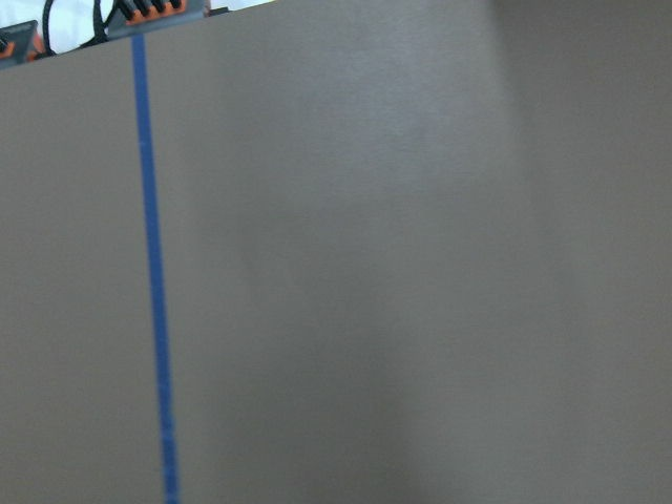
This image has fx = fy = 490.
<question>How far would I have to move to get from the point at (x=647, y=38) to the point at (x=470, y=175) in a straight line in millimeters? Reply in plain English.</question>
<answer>From the point at (x=647, y=38) to the point at (x=470, y=175) it is 144 millimeters.</answer>
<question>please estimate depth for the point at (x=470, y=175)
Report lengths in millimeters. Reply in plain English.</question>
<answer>Seen from the camera, the point at (x=470, y=175) lies at a depth of 312 millimeters.</answer>
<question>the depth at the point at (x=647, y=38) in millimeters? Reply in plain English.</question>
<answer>The distance from the camera to the point at (x=647, y=38) is 310 millimeters.</answer>
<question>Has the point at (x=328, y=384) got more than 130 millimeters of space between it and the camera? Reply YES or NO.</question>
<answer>YES</answer>
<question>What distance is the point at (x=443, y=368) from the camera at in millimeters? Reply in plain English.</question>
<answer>The point at (x=443, y=368) has a depth from the camera of 298 millimeters.</answer>
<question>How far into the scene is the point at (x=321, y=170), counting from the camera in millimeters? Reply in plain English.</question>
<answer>The point at (x=321, y=170) sits 325 millimeters from the camera.</answer>
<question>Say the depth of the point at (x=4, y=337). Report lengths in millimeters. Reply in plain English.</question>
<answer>The camera is separated from the point at (x=4, y=337) by 337 millimeters.</answer>
